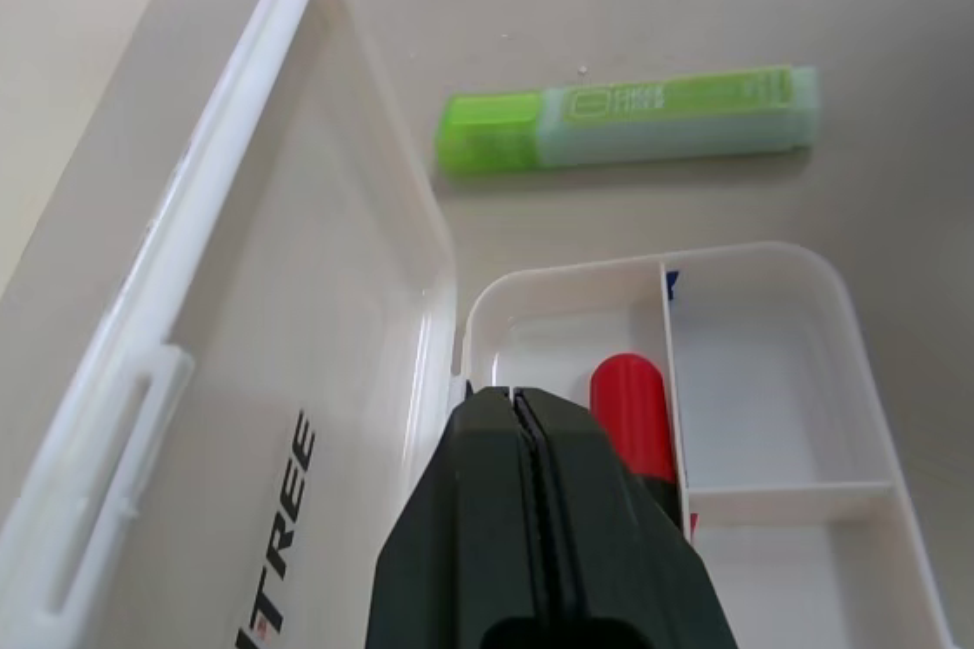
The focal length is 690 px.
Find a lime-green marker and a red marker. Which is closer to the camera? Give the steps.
Lime-green marker: pixel (762, 110), depth ~ 19.6 cm
Red marker: pixel (627, 383), depth ~ 16.0 cm
Depths: 16.0 < 19.6
Closer: red marker
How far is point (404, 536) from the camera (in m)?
0.067
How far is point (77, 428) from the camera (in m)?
0.077
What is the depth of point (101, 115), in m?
0.368
